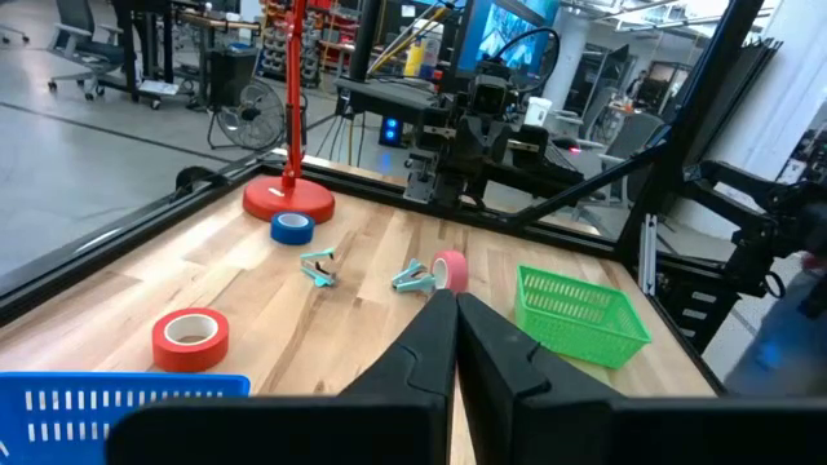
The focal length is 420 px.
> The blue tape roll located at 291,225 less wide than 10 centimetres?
yes
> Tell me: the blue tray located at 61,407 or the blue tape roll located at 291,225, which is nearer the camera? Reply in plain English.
Weighing the blue tray located at 61,407 against the blue tape roll located at 291,225 for camera distance, the nearer is the blue tray.
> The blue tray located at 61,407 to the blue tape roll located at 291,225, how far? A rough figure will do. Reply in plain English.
The actual distance between the blue tray located at 61,407 and the blue tape roll located at 291,225 is close to 0.37 metres.
